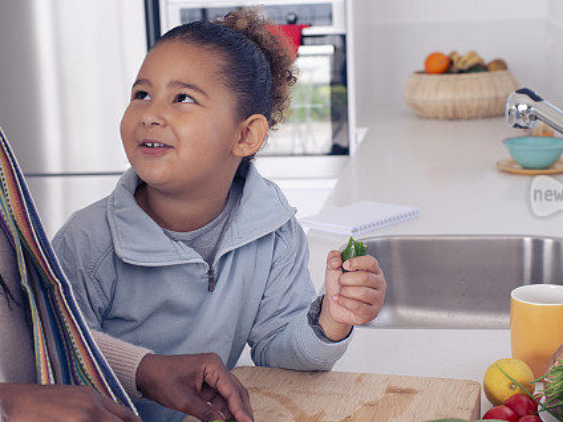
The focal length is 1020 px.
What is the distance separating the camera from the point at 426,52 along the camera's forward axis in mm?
3893

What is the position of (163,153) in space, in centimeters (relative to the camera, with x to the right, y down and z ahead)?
(-15, -7, 127)

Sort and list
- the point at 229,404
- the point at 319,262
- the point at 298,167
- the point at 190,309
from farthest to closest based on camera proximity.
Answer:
the point at 298,167 → the point at 319,262 → the point at 190,309 → the point at 229,404

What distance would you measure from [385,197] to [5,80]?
2.12 meters

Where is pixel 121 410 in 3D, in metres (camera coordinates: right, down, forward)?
(-0.15, 0.18, 0.93)

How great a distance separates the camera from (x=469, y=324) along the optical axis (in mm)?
1959

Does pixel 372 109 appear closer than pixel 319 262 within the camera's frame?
No

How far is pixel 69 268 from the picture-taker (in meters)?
1.27

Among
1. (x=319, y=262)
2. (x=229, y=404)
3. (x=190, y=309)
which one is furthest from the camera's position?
(x=319, y=262)

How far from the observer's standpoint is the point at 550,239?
188 centimetres

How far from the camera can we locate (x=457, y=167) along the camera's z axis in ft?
8.52

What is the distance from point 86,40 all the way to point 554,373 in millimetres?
3073

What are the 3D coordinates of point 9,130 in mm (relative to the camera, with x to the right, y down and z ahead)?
(-1056, -313, 3961)

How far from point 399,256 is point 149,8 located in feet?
6.79

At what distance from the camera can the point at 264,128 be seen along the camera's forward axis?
1373mm

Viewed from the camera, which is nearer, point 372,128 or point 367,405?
point 367,405

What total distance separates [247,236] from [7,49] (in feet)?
9.39

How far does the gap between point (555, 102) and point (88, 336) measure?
8.93ft

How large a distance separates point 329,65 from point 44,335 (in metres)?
2.37

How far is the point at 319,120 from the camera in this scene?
3.28 m

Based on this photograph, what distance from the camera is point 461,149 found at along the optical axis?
2.86m

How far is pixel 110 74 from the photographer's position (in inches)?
150

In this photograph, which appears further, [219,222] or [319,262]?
[319,262]
